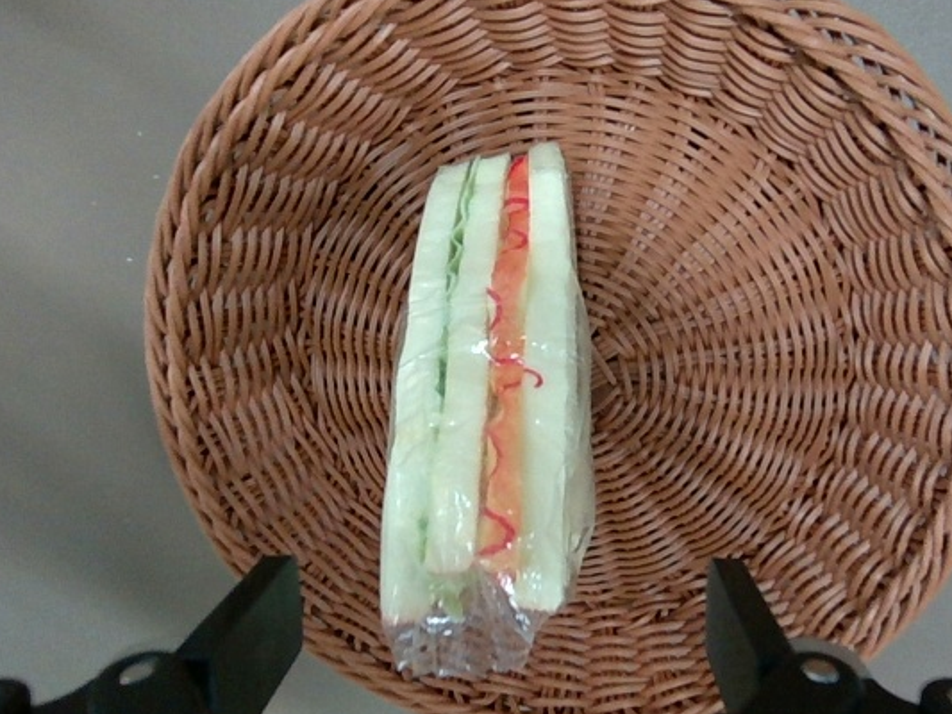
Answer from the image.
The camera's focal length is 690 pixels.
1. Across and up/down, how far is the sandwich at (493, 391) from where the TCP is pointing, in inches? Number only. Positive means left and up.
(+0.2, +1.4)
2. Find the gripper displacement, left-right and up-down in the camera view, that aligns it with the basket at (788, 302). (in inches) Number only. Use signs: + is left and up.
(-3.8, +2.1)
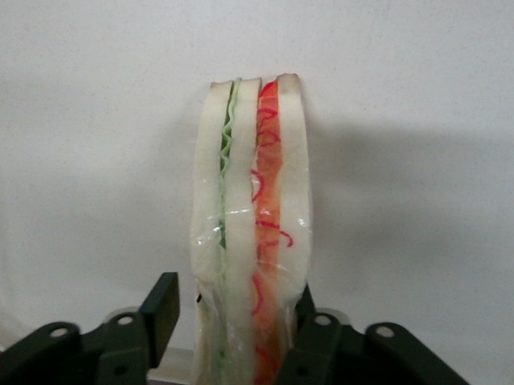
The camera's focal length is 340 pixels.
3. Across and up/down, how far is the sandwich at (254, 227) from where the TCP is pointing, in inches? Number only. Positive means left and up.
(-0.4, +1.4)
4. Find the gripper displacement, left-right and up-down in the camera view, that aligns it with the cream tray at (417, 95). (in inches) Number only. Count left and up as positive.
(-3.7, +3.6)
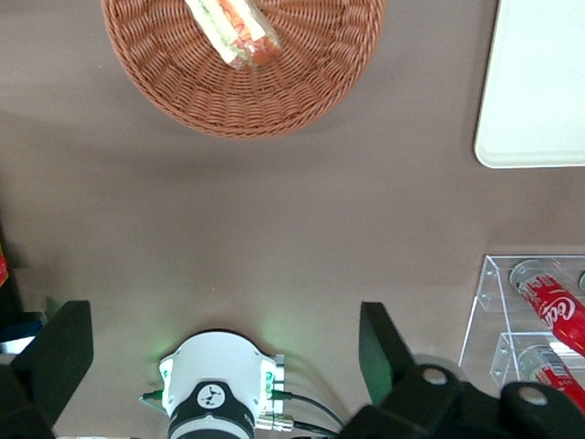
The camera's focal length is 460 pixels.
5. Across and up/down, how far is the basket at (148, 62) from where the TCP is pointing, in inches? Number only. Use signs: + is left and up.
(+4.5, +4.1)
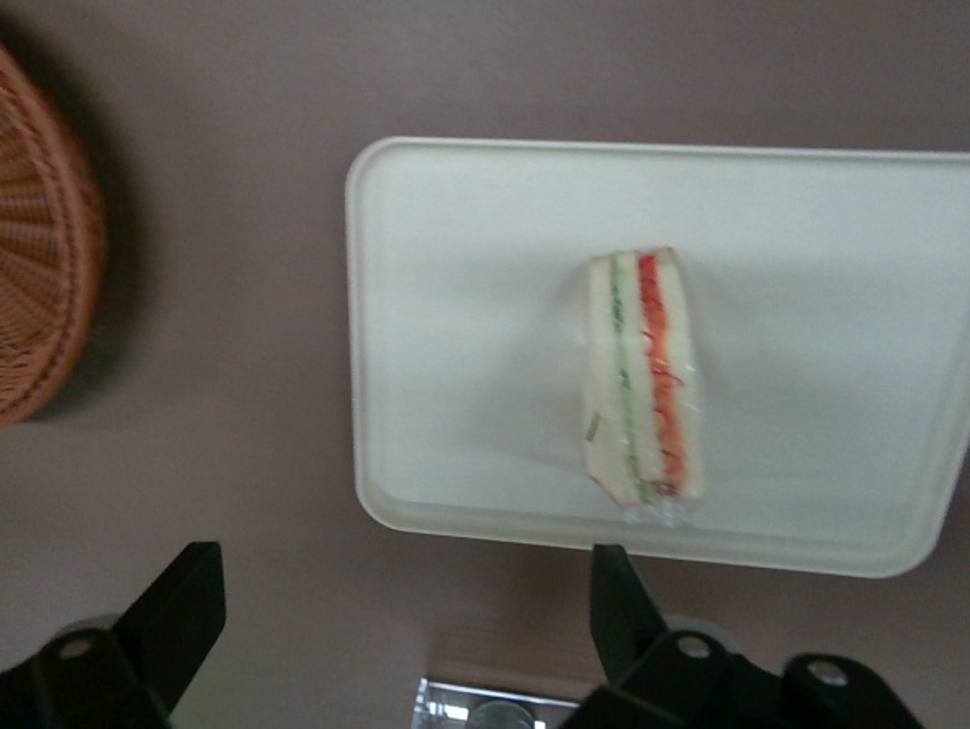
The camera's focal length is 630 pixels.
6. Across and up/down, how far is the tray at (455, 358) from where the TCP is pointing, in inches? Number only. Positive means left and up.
(-0.4, +0.2)
